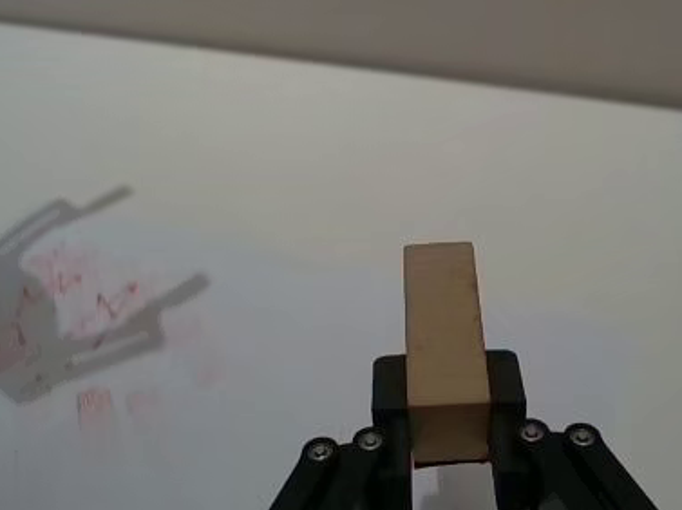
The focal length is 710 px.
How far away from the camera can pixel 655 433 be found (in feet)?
0.80

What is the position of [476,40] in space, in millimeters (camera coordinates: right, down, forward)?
(79, -125, 400)

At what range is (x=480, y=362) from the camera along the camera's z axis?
0.16 meters

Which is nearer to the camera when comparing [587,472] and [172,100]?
[587,472]

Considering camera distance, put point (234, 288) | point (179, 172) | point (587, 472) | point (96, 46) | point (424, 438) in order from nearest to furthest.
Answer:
point (587, 472), point (424, 438), point (234, 288), point (179, 172), point (96, 46)

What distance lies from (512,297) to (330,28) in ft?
0.76

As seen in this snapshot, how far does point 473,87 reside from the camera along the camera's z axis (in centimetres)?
38.5

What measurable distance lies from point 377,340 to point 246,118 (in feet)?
0.53

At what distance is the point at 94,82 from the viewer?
1.364ft

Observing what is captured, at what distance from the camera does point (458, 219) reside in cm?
31.9

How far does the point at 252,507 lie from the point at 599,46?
0.29m

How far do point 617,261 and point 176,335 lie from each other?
0.612 ft

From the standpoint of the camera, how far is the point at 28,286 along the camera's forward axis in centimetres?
32.9

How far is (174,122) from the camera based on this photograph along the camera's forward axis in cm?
38.8

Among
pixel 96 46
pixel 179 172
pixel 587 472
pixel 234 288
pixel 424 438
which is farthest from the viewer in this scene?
pixel 96 46

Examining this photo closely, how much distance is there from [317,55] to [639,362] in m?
0.29

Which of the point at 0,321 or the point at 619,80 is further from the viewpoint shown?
the point at 619,80

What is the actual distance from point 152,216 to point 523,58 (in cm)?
22.0

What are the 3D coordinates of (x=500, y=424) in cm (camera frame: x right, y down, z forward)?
(3.4, 3.6, 15.4)

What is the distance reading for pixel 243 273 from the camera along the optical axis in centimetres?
31.7

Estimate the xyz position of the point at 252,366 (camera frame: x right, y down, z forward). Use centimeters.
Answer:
(-3.4, 4.3, 28.9)

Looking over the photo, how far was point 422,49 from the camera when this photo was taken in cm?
42.1
